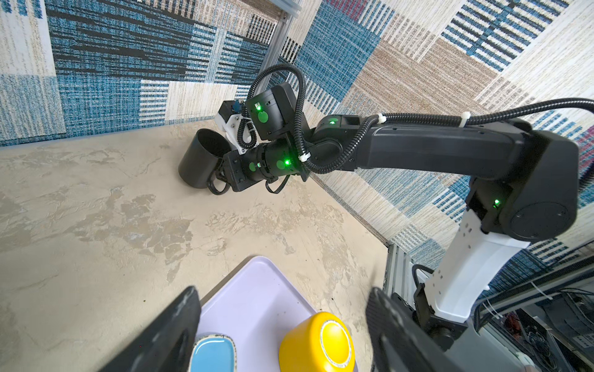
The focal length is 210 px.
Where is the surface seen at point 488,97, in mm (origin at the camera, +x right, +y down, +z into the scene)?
(507, -194, 522)

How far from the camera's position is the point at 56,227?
304mm

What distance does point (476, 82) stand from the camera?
1.718 ft

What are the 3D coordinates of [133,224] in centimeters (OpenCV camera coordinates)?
(-26.3, 7.1, 35.7)

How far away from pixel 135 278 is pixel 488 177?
0.492 metres

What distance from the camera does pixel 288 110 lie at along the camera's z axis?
0.944 feet

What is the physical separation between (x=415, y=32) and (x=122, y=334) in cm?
83.3

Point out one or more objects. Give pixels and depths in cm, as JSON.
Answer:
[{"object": "black mug", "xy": [201, 161], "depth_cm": 41.1}]

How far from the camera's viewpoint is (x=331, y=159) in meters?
0.277

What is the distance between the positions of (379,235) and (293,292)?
0.475 metres

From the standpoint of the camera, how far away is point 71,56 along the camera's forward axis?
358 millimetres

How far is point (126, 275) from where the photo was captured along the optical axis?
0.307 meters

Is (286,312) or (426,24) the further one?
(426,24)

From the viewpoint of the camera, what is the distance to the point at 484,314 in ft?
2.038

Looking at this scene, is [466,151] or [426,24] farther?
[426,24]

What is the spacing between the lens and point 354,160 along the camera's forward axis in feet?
0.887

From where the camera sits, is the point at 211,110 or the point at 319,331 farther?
the point at 211,110

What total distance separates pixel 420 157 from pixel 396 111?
45.6 centimetres
